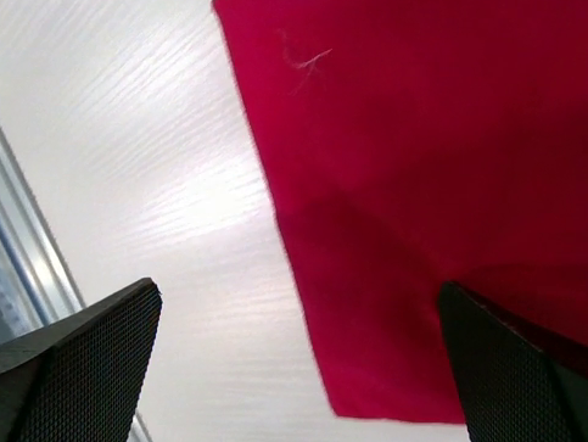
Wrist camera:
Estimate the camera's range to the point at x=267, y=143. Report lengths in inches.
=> 6.7 in
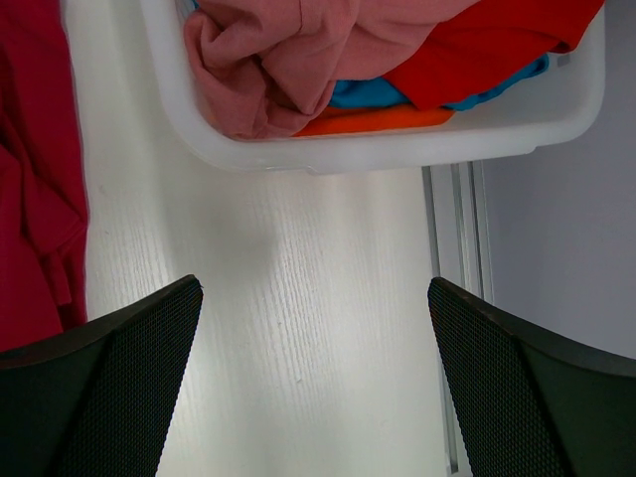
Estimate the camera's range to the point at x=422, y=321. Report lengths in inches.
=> 13.0 in
